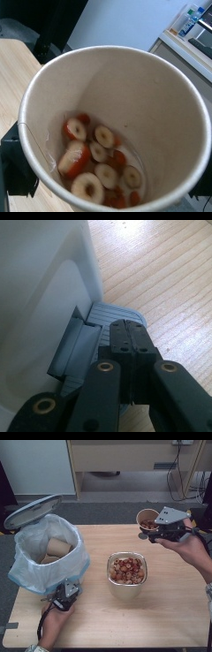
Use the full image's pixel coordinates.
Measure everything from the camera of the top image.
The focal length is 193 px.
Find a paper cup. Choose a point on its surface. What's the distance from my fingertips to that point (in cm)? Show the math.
Where the fingertips would meet: pixel (102, 117), depth ≈ 11.2 cm
Paper cup: pixel (148, 101), depth ≈ 10.7 cm
Ahead = object depth − fingertip depth = 10.7 − 11.2 = -0.5 cm
Right of the fingertips ≈ 2.5 cm
Down from the fingertips ≈ -0.9 cm
Straight-line distance = √(ahead² + right² + down²) = √((-0.5)² + 2.5² + (-0.9)²) = 2.7 cm
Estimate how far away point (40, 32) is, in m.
1.714
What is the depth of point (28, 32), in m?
1.820
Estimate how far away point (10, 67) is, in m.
0.533
